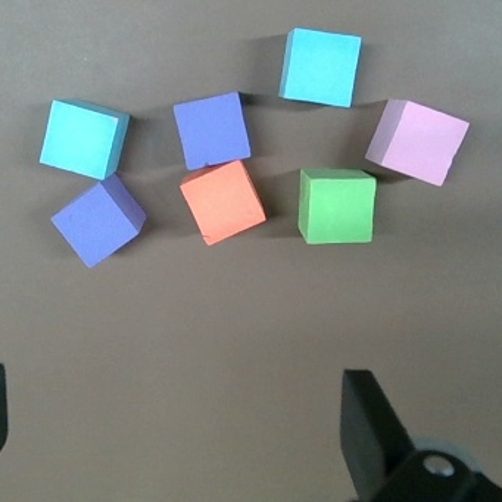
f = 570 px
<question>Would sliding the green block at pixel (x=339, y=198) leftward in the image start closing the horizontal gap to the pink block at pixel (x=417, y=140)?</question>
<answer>no</answer>
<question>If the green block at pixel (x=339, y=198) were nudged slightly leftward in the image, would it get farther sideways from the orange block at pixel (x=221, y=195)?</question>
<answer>no</answer>
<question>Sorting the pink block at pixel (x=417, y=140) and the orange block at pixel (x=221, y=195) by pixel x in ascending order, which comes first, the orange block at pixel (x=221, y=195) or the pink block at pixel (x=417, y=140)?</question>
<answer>the orange block</answer>
